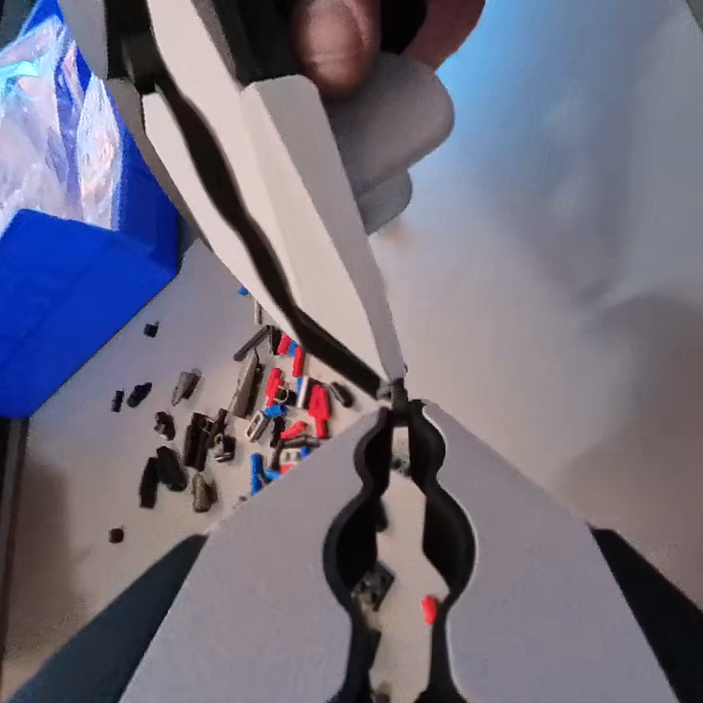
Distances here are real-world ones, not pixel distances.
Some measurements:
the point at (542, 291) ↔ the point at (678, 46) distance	0.092 metres
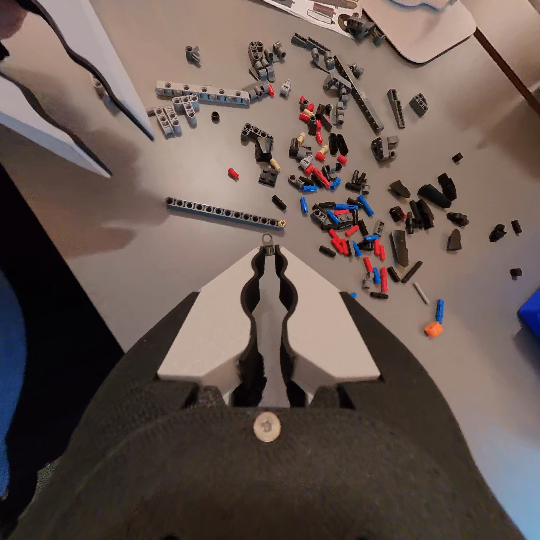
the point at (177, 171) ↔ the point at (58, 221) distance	0.099 metres
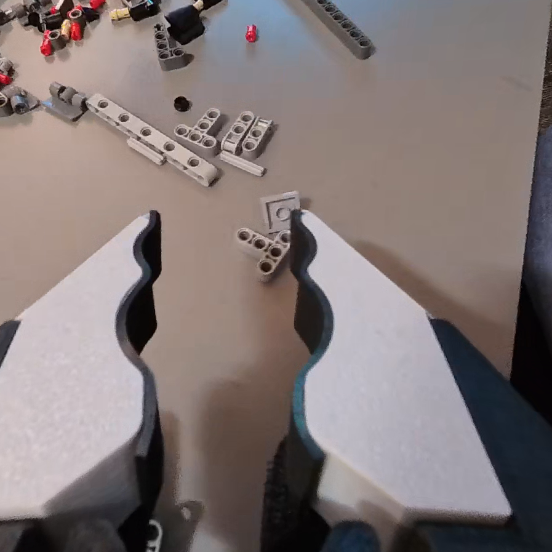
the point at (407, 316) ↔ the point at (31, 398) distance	0.068 metres
